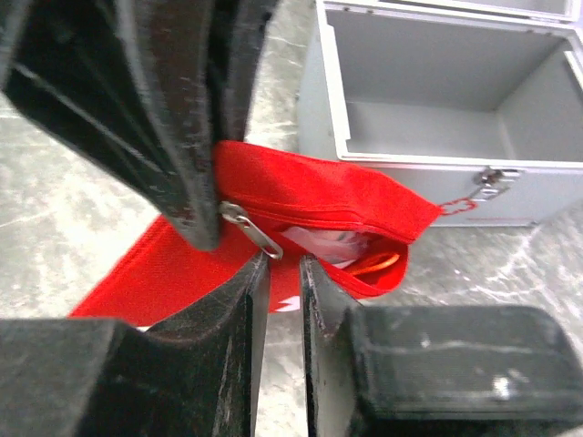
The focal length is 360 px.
The distance from the camera to the point at <432, 52> is 0.347 m.
Looking at the point at <51, 171> and the point at <449, 117>, what sits nearer the lens is the point at <51, 171>.
Comparing how far the point at <315, 238> and the point at <339, 148> are from the camera, the nearer is the point at <315, 238>.
In camera coordinates, the point at <99, 35> has a depth of 0.087 m.
